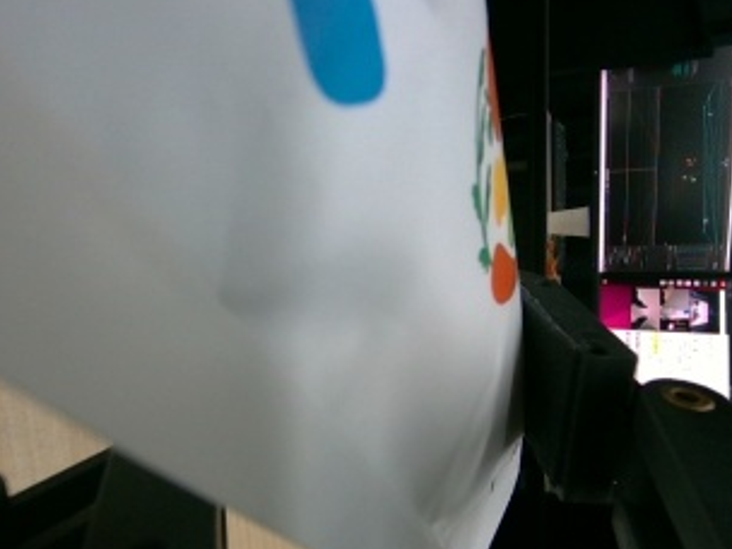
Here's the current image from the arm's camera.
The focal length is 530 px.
Does pixel <569, 174> sit beyond the 0.73 m mark from the camera? Yes or no?
Yes.

How far do you reckon pixel <569, 174> is from pixel <692, 208>?
About 0.40 m.

Work out how far pixel <588, 270> is from the camera's viewpoint.
About 1.86 m.

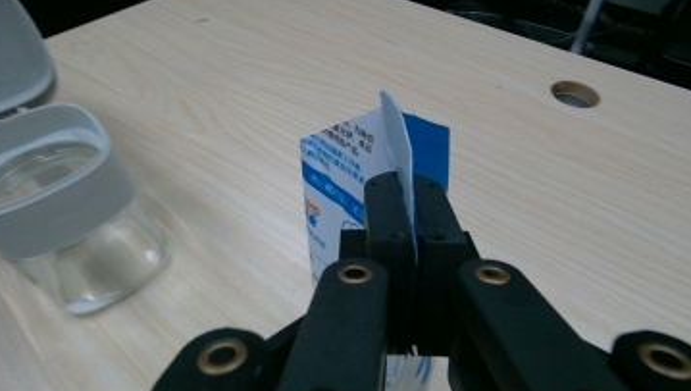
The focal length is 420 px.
Does pixel <301, 39> sit beyond the 1.1 m mark from the camera? Yes or no?
No.

How far do you reckon pixel <470, 284> is from pixel <243, 6>?
About 0.59 m.

Work out how far pixel <470, 284> is from the camera's viewpoint.
About 0.07 m.

